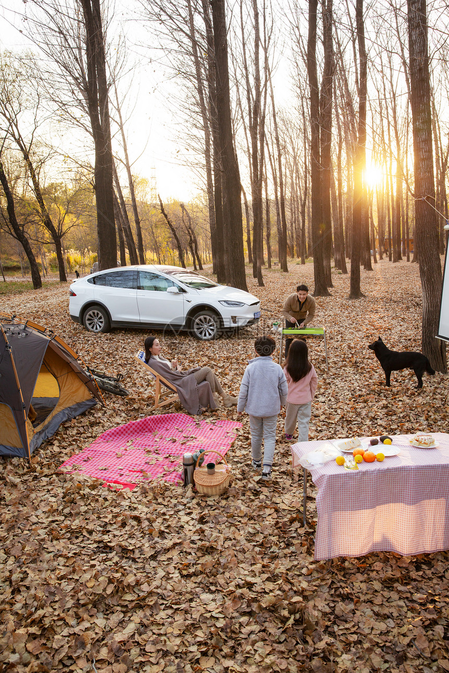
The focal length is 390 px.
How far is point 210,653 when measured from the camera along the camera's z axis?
8.66 ft

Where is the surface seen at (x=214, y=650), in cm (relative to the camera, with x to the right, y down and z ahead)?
(-7, 212, 266)

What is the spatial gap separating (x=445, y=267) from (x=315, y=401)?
2.82 m

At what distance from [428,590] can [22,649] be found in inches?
116

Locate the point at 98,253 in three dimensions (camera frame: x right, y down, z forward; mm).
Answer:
(-4476, -2950, 14023)

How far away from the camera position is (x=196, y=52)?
13414mm

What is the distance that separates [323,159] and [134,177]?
20019mm

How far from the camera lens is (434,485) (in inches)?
123

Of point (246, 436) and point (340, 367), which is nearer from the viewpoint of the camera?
point (246, 436)

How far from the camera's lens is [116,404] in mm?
6883

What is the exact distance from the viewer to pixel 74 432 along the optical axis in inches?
232

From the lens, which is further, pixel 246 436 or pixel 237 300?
pixel 237 300

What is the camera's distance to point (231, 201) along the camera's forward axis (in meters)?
12.9

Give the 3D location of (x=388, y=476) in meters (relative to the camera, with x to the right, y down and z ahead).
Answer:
(1.29, 1.10, 3.10)

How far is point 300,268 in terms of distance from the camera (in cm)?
3200

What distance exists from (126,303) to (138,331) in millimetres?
1104

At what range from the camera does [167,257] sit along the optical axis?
211 feet

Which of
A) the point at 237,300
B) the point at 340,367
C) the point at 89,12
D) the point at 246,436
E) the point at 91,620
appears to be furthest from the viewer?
the point at 89,12

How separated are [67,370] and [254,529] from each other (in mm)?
4219

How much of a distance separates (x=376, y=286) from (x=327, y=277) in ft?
8.56

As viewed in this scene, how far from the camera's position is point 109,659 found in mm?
2609

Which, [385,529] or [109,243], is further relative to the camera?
[109,243]

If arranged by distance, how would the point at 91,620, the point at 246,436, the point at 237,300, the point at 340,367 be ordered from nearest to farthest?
the point at 91,620
the point at 246,436
the point at 340,367
the point at 237,300
